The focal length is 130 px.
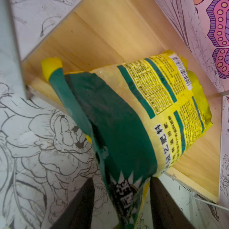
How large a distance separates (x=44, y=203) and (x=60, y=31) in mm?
131

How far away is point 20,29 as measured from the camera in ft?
0.40

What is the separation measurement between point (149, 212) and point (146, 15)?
24.0cm

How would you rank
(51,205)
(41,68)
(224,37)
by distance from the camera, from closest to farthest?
(41,68) < (51,205) < (224,37)

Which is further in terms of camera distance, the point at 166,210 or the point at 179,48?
the point at 179,48

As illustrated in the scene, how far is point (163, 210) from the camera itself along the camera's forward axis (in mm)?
70

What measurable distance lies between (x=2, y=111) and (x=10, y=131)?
16 millimetres

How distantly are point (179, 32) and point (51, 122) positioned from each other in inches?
12.47

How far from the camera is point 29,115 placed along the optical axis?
11.7cm

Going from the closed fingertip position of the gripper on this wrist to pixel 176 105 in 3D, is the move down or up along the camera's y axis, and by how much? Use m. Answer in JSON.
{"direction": "up", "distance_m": 0.057}

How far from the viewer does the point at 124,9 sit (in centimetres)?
14.5

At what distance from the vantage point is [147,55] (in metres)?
0.15

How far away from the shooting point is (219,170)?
206mm

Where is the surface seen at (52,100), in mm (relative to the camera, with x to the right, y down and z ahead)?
(-44, -9, 96)

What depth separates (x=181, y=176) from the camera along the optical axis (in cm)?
15.5

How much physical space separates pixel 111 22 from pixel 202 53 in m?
0.32

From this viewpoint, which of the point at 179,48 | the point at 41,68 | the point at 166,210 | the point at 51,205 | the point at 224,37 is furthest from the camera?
the point at 224,37

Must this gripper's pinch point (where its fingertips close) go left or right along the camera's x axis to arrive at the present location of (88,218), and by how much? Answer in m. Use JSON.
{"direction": "left", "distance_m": 0.024}

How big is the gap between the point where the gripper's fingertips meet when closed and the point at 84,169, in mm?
53

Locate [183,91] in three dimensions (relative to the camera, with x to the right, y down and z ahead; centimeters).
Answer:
(7.0, -2.2, 12.3)

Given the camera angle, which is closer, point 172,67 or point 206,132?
point 172,67

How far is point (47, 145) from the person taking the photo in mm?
120

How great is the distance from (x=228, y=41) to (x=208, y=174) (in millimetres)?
387

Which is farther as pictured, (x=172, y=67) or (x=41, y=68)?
(x=172, y=67)

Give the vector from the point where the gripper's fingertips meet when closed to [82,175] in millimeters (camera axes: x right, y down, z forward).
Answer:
(-38, 7, 36)

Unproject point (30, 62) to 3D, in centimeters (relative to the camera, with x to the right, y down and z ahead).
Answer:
(-5.6, -3.3, 9.1)

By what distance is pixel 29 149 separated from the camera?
11.3 cm
